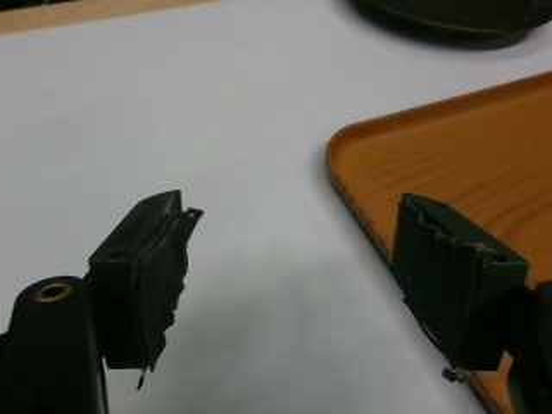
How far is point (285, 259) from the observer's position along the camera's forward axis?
0.648 ft

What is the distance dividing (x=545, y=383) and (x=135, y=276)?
7.1 centimetres

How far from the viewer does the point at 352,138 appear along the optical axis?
0.248 metres

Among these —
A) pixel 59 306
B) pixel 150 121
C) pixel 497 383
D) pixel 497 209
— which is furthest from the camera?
pixel 150 121

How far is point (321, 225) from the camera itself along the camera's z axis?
0.213 metres

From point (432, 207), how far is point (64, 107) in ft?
0.864

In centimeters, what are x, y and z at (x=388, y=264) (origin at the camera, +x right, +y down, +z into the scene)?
(5.9, 3.0, 20.0)

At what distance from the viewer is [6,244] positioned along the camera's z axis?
0.626ft

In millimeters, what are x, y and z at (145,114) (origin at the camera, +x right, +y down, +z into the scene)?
(-93, -66, 260)

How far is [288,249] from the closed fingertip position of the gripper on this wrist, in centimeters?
9.0

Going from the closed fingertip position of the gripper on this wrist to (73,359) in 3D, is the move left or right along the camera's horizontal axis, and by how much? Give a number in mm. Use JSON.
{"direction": "left", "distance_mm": 33}

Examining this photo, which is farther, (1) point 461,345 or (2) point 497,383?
(2) point 497,383

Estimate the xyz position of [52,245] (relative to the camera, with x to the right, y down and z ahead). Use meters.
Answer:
(-0.119, 0.021, 0.192)

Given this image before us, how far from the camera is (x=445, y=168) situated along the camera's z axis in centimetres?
24.2

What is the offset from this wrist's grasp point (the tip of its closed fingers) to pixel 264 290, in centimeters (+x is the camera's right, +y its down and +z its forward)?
(-1.0, 3.5, 7.3)

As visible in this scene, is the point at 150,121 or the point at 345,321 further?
the point at 150,121

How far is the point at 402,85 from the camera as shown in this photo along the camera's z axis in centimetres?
30.1

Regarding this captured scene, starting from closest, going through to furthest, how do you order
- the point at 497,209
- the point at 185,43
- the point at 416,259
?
1. the point at 416,259
2. the point at 497,209
3. the point at 185,43

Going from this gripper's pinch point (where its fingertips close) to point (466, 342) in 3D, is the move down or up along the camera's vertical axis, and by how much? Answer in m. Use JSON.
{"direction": "down", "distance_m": 0.021}

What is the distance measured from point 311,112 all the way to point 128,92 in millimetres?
138

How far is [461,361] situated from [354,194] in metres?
0.144

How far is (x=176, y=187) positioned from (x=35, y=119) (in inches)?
4.84

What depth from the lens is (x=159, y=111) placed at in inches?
10.38

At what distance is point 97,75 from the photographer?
28.6cm

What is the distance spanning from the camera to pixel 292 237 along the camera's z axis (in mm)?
206

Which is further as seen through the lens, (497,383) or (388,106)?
(388,106)

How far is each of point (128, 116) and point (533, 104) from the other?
300mm
